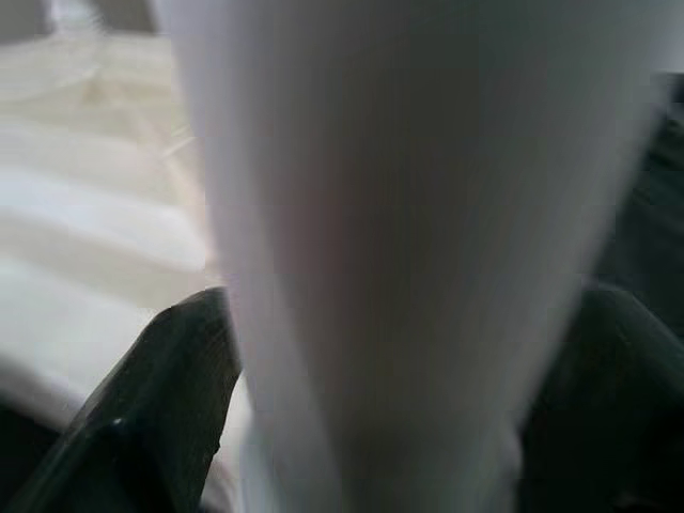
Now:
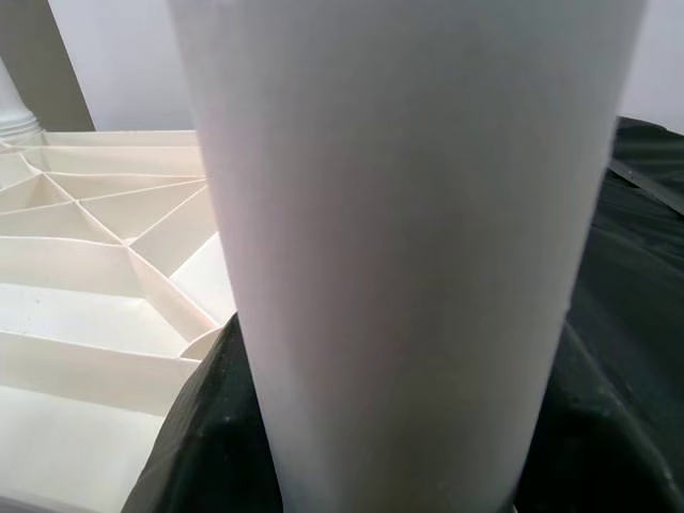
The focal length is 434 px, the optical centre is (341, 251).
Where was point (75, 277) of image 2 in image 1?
[118, 177]
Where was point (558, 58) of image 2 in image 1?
out of view
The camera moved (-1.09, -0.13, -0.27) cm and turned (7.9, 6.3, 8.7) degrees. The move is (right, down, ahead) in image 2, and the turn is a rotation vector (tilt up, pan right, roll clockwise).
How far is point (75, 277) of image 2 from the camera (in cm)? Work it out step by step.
Match in image 1: (118, 177)
Lens distortion: small
Corrected for the turn = (118, 177) rotated by (-7.9, -6.3, -8.7) degrees = (52, 275)
Shift in x = 52 - 75 = -23 px
Pixels from centre = 52 - 341 = -289 px
Depth = (focal length * move right - pixels from centre * move ahead) / shift = (434 * (-1.09) - (-289) * (-0.27)) / (-23) = (-473.06 - 78.03) / (-23) = -551.09 / (-23) = 24.0 cm
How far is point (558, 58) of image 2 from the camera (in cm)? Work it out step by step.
Match in image 1: out of view, so can't triangulate
Depth ≈ 4.1 cm
